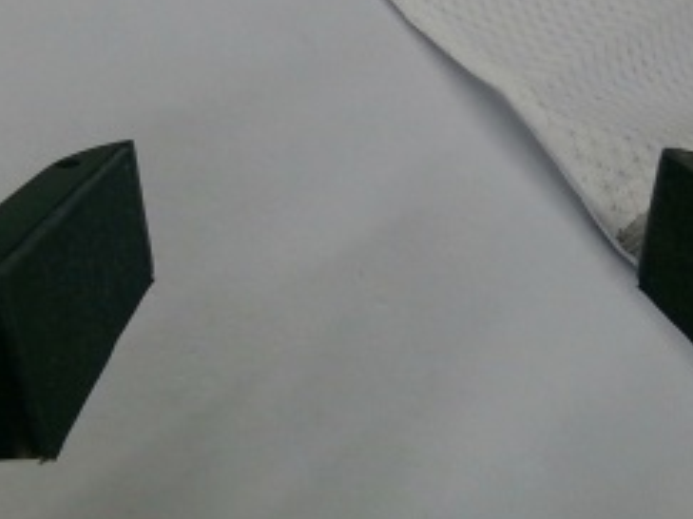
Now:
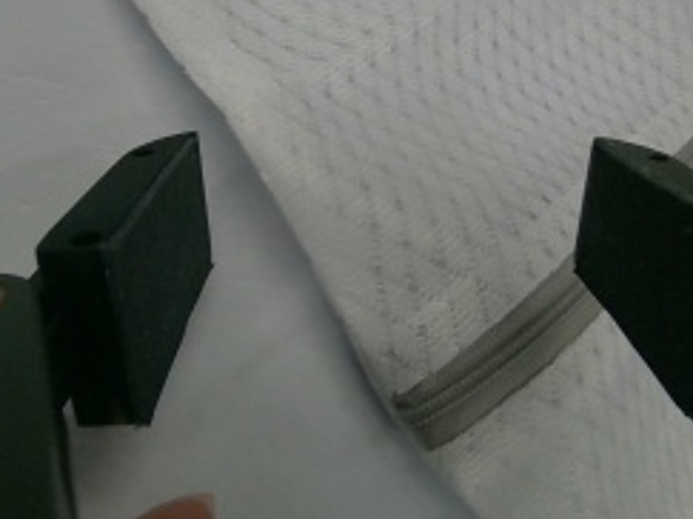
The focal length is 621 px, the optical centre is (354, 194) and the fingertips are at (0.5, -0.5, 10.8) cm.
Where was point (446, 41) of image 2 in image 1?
[613, 60]
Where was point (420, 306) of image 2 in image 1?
[628, 181]
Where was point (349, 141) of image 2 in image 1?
[567, 109]
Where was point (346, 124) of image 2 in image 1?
[564, 100]
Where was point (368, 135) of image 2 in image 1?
[578, 106]
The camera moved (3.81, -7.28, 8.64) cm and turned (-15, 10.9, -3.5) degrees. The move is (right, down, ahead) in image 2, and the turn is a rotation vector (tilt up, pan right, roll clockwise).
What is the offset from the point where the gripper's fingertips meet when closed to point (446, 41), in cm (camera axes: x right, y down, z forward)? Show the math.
Same point in image 1: (613, 60)
Lens distortion: small
With the camera's turn undone = (613, 60) rotated by (15, -10.9, 3.5) degrees = (512, -97)
Disparity in y = -97 − 41 = -138 px
Pixels from centre = -97 − 194 = -291 px
Depth = (focal length × move down − pixels from centre × move ahead) / disparity = (621 × (-7.28) − (-291) × 8.64) / (-138) = (-4520.88 − (-2514.24)) / (-138) = -2006.64 / (-138) = 14.5 cm
Right of the camera = (x − centre x) × depth / focal length = (446 − 354) × 14.5 / 621 = 2.1 cm
Down from the camera = (y − centre y) × depth / focal length = (41 − 194) × 14.5 / 621 = -3.6 cm
Offset = (right, down, depth) − fingertips = (2.1, -3.6, 14.5) − (0.5, -0.5, 10.8) = (1.6, -3.1, 3.7) cm
Would closing now pinch that exact spot? no
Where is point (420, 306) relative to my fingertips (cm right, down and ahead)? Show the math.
Same point in image 1: (628, 181)
Lens distortion: small
With the camera's turn undone = (628, 181) rotated by (15, -10.9, 3.5) degrees = (508, 33)
Disparity in y = 33 − 306 = -273 px
Pixels from centre = 33 − 194 = -161 px
Depth = (focal length × move down − pixels from centre × move ahead) / disparity = (621 × (-7.28) − (-161) × 8.64) / (-273) = (-4520.88 − (-1391.04)) / (-273) = -3129.84 / (-273) = 11.5 cm
Right of the camera = (x − centre x) × depth / focal length = (420 − 354) × 11.5 / 621 = 1.2 cm
Down from the camera = (y − centre y) × depth / focal length = (306 − 194) × 11.5 / 621 = 2.1 cm
Offset = (right, down, depth) − fingertips = (1.2, 2.1, 11.5) − (0.5, -0.5, 10.8) = (0.7, 2.6, 0.7) cm
Would closing now pinch that exact spot? no
